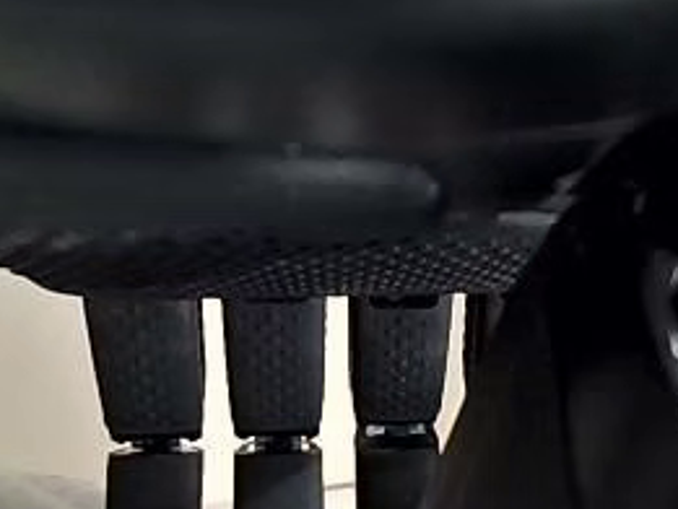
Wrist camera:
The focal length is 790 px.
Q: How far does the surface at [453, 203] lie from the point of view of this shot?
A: 7.3 cm
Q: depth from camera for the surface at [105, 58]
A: 5.7 cm
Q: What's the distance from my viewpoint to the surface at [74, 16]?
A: 5.5 cm
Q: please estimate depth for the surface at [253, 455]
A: 12.7 cm
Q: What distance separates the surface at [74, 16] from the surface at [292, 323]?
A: 6.9 cm
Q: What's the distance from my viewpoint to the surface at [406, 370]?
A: 12.1 cm
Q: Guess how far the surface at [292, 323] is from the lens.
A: 11.8 cm
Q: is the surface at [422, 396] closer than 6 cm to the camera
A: Nope
